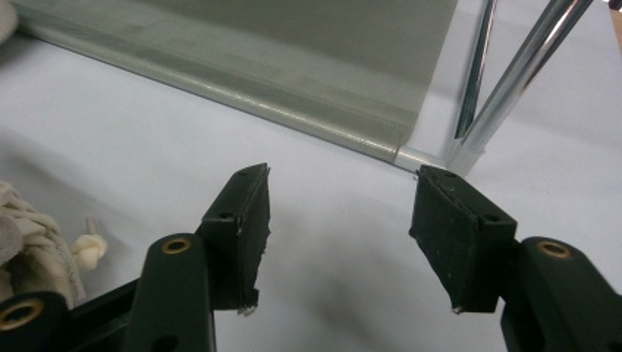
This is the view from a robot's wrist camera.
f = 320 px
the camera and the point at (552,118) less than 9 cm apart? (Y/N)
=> N
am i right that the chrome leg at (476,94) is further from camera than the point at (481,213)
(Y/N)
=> Y
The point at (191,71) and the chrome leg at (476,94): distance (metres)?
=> about 0.19 m
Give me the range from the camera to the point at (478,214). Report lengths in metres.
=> about 0.07 m
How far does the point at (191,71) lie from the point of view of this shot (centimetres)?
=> about 21 cm
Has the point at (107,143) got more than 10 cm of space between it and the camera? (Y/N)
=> Y
